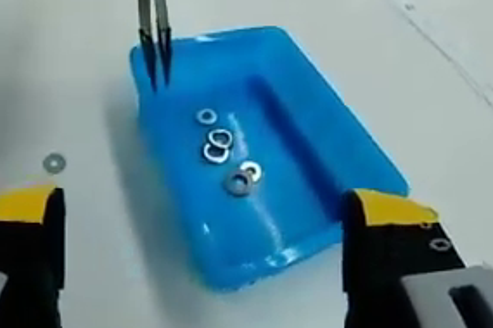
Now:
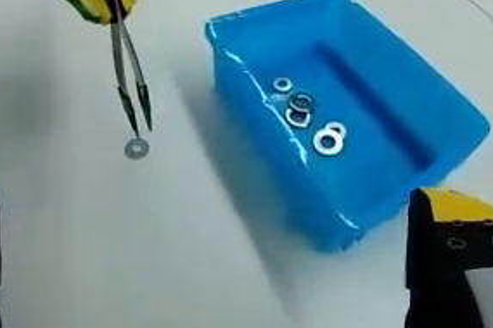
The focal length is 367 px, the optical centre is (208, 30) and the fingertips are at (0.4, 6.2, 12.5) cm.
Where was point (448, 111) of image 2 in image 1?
[368, 167]
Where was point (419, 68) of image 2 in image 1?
[345, 118]
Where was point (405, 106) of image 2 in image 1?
[328, 154]
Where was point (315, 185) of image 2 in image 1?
[215, 226]
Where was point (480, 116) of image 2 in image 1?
[399, 178]
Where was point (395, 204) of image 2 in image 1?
[297, 253]
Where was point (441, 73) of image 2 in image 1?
[366, 127]
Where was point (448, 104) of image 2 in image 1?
[369, 160]
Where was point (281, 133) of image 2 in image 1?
[192, 168]
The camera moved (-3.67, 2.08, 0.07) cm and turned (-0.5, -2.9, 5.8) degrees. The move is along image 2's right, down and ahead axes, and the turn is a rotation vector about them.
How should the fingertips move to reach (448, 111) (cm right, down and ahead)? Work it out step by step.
Match in image 1: (368, 167)
Lens distortion: too large to triangulate
Depth: about 19.1 cm
Right of the camera: about 15.2 cm
Down from the camera: about 5.1 cm
Offset = (right, down, depth) - fingertips = (15.2, 5.1, 19.1) - (0.4, 6.2, 12.5) = (14.8, -1.1, 6.6) cm
Between the fingers? no
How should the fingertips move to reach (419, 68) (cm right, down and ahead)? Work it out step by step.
Match in image 1: (345, 118)
Lens distortion: too large to triangulate
Depth: about 21.5 cm
Right of the camera: about 14.1 cm
Down from the camera: about 2.5 cm
Offset = (right, down, depth) - fingertips = (14.1, 2.5, 21.5) - (0.4, 6.2, 12.5) = (13.7, -3.7, 9.0) cm
Between the fingers? no
